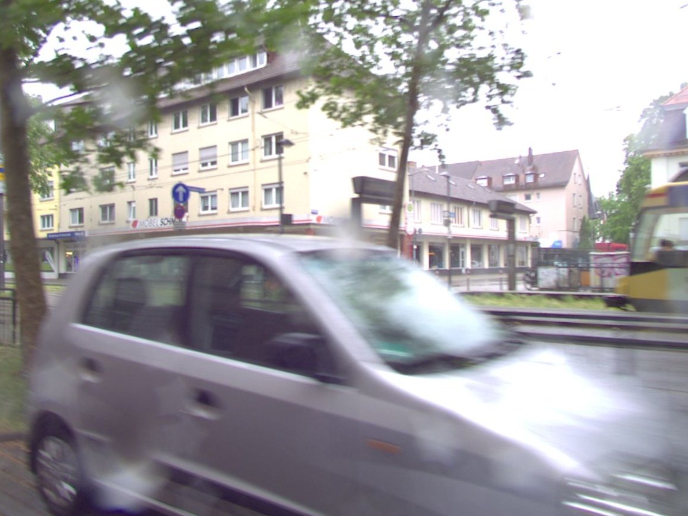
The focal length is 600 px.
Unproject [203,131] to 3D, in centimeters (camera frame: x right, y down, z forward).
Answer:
(-893, -779, 3725)

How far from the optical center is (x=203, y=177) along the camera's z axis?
37.2 metres

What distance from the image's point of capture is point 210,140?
3675cm

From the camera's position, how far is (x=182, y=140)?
3852 cm

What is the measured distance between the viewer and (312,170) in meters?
32.3

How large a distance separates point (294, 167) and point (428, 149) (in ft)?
63.3

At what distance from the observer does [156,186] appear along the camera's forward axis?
131 feet

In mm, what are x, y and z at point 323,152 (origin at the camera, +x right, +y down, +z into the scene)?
(-1160, -5755, 33158)

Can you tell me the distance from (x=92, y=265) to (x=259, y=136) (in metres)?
32.0

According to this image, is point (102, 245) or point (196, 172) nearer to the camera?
point (102, 245)

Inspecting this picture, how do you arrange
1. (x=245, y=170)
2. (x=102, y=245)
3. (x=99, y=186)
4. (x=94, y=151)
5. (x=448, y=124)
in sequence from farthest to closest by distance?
(x=245, y=170) → (x=448, y=124) → (x=99, y=186) → (x=94, y=151) → (x=102, y=245)

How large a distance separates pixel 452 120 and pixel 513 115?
4.64ft

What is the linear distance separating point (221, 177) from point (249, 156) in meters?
2.62

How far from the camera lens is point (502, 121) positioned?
13165mm

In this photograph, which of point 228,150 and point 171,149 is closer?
point 228,150

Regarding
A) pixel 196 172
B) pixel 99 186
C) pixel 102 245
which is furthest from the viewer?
pixel 196 172

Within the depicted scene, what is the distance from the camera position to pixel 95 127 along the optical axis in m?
6.81

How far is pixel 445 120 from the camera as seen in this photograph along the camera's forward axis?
13721 mm

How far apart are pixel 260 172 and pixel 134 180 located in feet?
41.8

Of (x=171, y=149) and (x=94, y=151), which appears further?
(x=171, y=149)

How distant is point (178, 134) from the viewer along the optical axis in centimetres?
3866

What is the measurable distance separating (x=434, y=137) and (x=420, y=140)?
1.12 feet

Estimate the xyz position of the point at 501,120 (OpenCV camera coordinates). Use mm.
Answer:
(3565, -3046, 13771)
